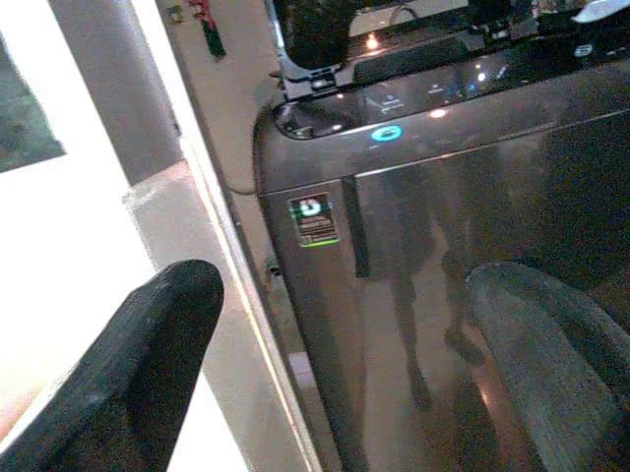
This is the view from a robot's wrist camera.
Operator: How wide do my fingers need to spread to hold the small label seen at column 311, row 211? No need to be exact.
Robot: 4 cm
